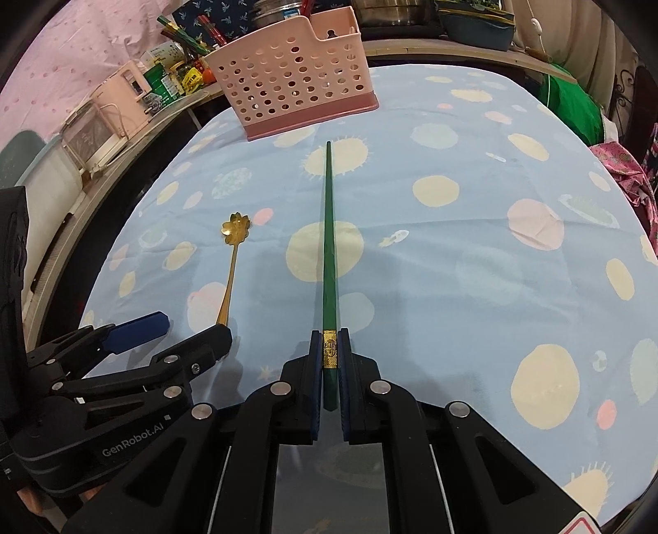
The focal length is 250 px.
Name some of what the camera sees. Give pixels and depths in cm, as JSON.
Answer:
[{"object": "green chopstick", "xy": [329, 247], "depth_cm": 16.0}, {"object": "pink utensil basket", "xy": [288, 74], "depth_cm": 22.9}, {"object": "blue planet-print cloth", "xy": [473, 288], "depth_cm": 12.7}]

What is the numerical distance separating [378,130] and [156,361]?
270 millimetres

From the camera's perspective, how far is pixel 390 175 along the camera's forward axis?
19.1 cm

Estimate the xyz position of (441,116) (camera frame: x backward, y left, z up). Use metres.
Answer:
(-0.224, -0.123, 0.178)

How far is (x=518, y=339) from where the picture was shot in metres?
0.10

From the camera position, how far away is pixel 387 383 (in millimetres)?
78

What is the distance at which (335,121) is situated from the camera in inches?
10.45

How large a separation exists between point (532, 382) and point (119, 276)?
15.73 inches

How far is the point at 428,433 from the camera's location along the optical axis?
6.2 centimetres

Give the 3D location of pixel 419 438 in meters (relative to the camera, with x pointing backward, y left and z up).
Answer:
(-0.053, -0.023, -0.042)

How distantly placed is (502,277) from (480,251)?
0.071 ft

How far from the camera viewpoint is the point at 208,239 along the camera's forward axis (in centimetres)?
21.4

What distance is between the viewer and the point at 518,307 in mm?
113

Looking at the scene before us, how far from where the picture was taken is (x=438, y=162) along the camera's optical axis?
185 mm

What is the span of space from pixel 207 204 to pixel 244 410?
242 millimetres

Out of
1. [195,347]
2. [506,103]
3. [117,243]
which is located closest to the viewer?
[195,347]

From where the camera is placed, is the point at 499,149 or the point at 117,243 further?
the point at 117,243

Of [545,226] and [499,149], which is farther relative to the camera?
[499,149]
